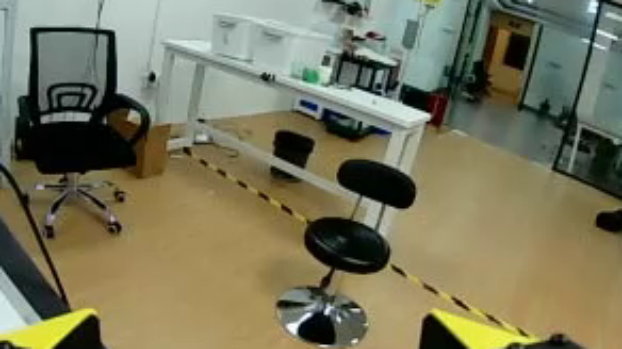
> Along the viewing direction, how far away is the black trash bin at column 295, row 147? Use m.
2.843 meters from the camera.
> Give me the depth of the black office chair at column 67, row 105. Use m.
I'd say 1.992 meters.
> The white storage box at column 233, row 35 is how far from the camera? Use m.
Somewhere near 2.381 meters.
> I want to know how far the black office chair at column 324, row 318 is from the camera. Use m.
Its depth is about 1.673 meters.
